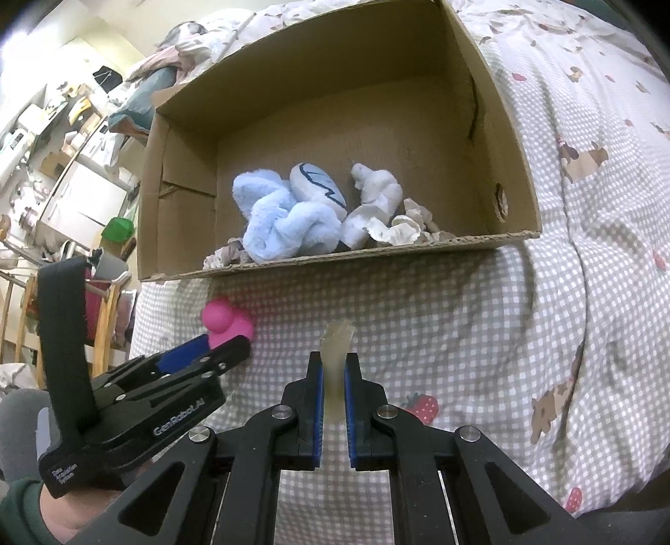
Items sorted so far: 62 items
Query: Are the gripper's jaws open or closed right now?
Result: The jaws are nearly closed, with a pale, translucent object between them.
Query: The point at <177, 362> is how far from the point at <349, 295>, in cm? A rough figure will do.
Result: 15 centimetres.
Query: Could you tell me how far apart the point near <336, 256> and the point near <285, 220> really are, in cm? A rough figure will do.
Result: 5 centimetres.
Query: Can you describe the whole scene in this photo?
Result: A black hand-held gripper points toward a bed covered in a grey and white checked sheet with small animals and strawberries printed on it. An open cardboard container on the bed holds soft blue and white items, and a small pink object lies nearby. A cluttered part of the room shows on the left.
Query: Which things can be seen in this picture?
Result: Cardboard box, soft blue and white items, pink object, checked bedding, black gripper
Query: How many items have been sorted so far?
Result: 62 items
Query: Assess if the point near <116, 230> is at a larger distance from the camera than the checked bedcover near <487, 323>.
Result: Yes.
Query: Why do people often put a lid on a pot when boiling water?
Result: A lid traps heat, so the water boils faster.
